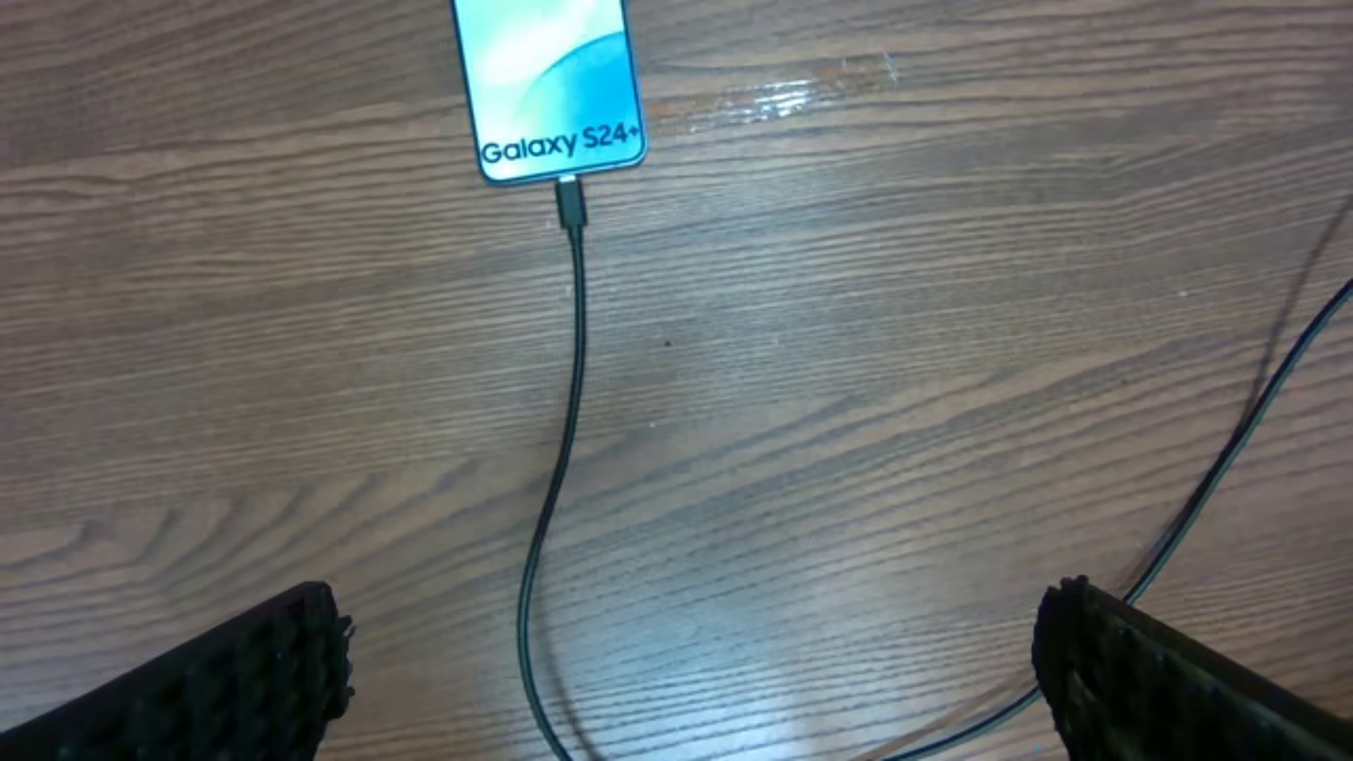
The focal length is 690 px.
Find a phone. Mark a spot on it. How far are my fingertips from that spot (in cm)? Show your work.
Where the fingertips would meet: pixel (671, 624), depth ~ 9.5 cm
Phone: pixel (546, 56), depth ~ 29.8 cm
Ahead = object depth - fingertip depth = 29.8 - 9.5 = 20.3 cm
Right of the fingertips ~ -5.6 cm
Down from the fingertips ~ -17.6 cm
Straight-line distance = sqrt(ahead**2 + right**2 + down**2) = sqrt(20.3**2 + (-5.6)**2 + (-17.6)**2) = 27.4 cm
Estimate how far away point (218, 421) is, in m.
0.313
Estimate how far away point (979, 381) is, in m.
0.324
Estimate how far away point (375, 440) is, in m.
0.316
